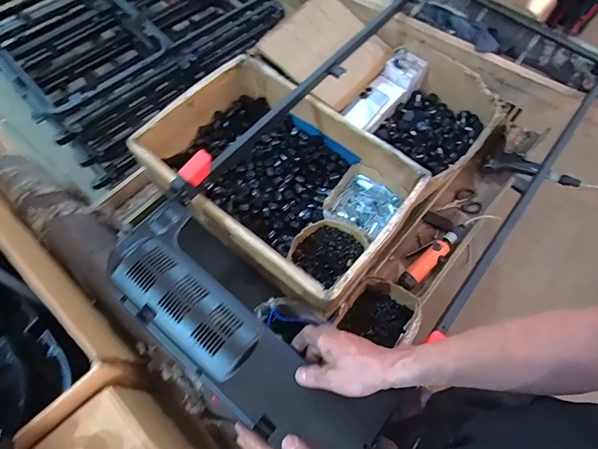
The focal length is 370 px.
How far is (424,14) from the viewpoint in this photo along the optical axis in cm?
101.3

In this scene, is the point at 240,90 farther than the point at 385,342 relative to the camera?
Yes

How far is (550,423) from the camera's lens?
338mm

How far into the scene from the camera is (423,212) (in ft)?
2.959

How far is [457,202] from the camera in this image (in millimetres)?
939

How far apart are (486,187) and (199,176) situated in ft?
2.394

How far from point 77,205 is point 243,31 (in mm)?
1461

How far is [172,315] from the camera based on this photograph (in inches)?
21.45

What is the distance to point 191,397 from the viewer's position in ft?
1.782

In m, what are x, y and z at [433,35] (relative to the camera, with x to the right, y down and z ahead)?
(0.336, -0.468, 0.934)

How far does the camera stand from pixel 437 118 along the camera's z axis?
3.189 feet

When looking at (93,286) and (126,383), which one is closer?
(126,383)

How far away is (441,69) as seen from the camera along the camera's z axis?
95.5 centimetres

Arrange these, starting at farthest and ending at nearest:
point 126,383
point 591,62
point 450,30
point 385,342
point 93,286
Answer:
point 450,30, point 591,62, point 385,342, point 93,286, point 126,383

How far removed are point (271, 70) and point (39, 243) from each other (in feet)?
1.898

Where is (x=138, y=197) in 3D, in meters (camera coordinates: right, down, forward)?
(-0.407, -0.068, 0.957)

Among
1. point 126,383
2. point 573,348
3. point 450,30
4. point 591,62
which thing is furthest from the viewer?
point 450,30

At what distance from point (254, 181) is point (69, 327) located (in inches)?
19.00

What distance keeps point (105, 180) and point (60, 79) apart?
50.8cm

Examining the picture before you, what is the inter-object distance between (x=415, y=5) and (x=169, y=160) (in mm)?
787

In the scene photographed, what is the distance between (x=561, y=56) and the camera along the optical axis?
86.0 centimetres

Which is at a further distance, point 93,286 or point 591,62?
point 591,62

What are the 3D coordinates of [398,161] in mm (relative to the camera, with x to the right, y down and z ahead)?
(209, -130, 777)
